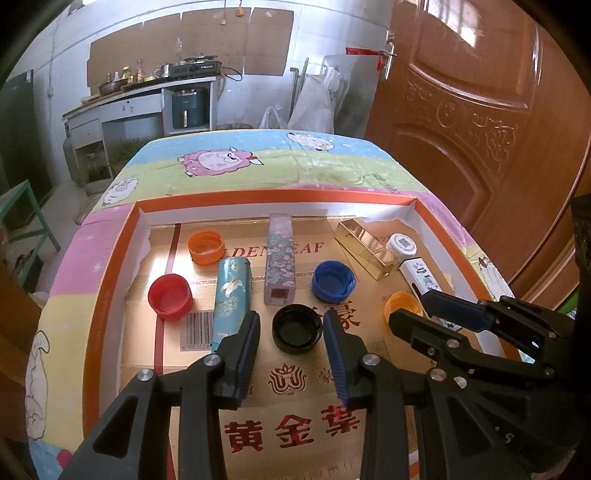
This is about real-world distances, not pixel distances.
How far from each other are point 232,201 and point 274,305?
10.2 centimetres

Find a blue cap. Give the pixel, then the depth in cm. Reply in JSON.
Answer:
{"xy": [333, 281], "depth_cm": 16.3}

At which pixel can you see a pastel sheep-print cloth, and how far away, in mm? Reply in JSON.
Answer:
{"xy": [259, 174], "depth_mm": 287}

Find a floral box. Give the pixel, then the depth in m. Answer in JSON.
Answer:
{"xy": [281, 266], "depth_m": 0.149}

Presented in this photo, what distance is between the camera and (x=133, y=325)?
121 millimetres

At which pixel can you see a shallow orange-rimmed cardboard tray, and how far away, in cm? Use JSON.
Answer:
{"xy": [111, 277], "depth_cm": 12.0}

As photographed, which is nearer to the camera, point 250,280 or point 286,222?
point 250,280

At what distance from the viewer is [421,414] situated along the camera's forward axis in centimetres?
5.8

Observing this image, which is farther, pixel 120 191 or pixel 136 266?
pixel 120 191

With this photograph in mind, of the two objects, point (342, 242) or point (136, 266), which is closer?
point (136, 266)

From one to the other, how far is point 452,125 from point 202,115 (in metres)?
1.445

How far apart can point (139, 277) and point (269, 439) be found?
0.486ft

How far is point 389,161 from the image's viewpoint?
0.417 meters

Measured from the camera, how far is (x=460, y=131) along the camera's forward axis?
1.426 ft

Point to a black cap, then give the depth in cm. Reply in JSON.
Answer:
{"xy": [297, 329], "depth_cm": 13.6}

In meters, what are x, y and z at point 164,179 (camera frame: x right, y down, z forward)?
(-0.176, -0.108, 0.260)

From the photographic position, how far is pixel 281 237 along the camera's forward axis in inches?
6.71

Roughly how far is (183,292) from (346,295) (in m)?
0.110

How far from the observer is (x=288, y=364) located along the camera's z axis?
125 mm

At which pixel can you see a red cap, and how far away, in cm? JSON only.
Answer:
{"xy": [170, 297], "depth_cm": 13.4}

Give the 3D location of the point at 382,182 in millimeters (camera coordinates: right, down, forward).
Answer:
(142, -121, 329)

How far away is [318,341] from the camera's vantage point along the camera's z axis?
0.137m

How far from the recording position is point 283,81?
1.441 meters
